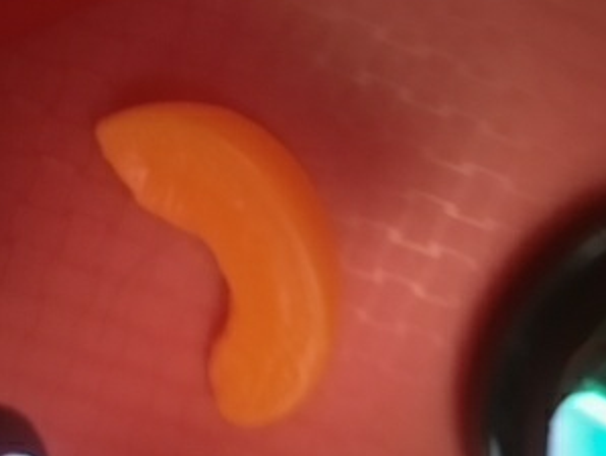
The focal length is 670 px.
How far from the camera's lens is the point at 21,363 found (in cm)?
12.5

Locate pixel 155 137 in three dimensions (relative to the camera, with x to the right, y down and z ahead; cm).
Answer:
(-2.5, -1.5, 11.5)

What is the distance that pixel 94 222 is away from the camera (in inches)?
4.77

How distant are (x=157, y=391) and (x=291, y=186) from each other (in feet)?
0.156

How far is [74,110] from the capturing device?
0.383 feet

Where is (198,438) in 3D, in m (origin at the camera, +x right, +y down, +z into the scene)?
(-0.020, 0.041, 0.132)

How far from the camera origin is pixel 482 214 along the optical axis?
128 mm

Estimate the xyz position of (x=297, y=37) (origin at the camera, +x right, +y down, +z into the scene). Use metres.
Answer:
(-0.001, -0.034, 0.118)

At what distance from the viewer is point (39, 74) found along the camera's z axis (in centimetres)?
11.5

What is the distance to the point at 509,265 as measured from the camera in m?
0.130

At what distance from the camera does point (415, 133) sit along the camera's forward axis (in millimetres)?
123

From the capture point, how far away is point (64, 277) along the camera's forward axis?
0.123m

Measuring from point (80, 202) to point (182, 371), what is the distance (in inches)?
1.45

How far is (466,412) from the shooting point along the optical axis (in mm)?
136

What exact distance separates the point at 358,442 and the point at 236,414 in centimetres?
2.6

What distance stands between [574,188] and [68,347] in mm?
101

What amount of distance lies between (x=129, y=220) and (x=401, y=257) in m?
0.051

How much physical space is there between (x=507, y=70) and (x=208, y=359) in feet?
0.255
